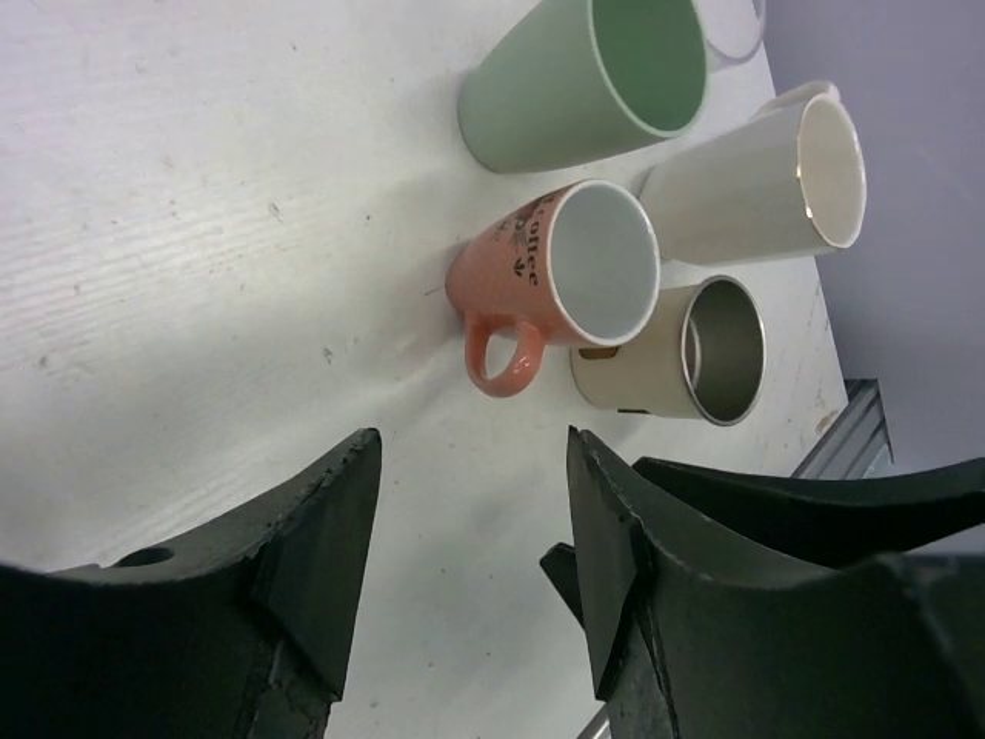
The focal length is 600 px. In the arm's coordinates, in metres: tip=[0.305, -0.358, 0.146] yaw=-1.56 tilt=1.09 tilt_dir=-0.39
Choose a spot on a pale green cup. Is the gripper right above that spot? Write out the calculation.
Pale green cup: pixel (590, 80)
Where the gripper would land: (289, 458)
Gap right in the picture ≈ 0.074 m
Gap up in the picture ≈ 0.144 m
Picture right, in the arm's axes = (cos(yaw), sin(yaw)) = (cos(-1.56), sin(-1.56)) = (0.011, -1.000)
Picture up, in the arm's axes = (-sin(yaw), cos(yaw)) = (1.000, 0.011)
Move = gap right * picture right + gap up * picture up = 0.074 * (0.011, -1.000) + 0.144 * (1.000, 0.011) = (0.145, -0.072) m
Goal = tip + move = (0.305, -0.358) + (0.145, -0.072) = (0.450, -0.430) m
Distance to move = sqrt(0.145^2 + (-0.072)^2) = 0.162 m
Lined up (within 0.02 m)? 0.162 >= 0.02, so no
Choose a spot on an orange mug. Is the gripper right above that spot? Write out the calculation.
Orange mug: pixel (531, 277)
Where the gripper would land: (289, 458)
Gap right in the picture ≈ 0.065 m
Gap up in the picture ≈ 0.071 m
Picture right, in the arm's axes = (cos(yaw), sin(yaw)) = (cos(-1.56), sin(-1.56)) = (0.011, -1.000)
Picture up, in the arm's axes = (-sin(yaw), cos(yaw)) = (1.000, 0.011)
Move = gap right * picture right + gap up * picture up = 0.065 * (0.011, -1.000) + 0.071 * (1.000, 0.011) = (0.072, -0.064) m
Goal = tip + move = (0.305, -0.358) + (0.072, -0.064) = (0.377, -0.422) m
Distance to move = sqrt(0.072^2 + (-0.064)^2) = 0.096 m
Lined up (within 0.02 m)? 0.096 >= 0.02, so no
